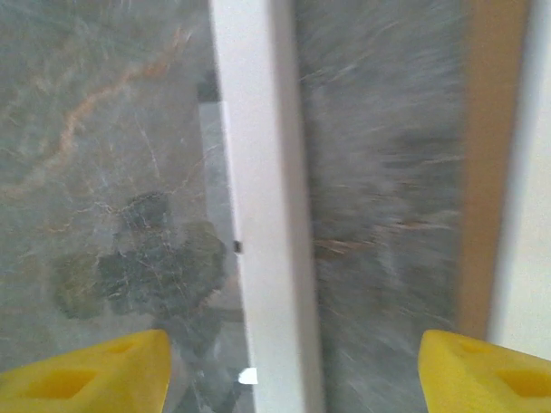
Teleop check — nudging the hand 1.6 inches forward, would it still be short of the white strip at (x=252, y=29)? Yes.
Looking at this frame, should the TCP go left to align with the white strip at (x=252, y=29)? Yes.
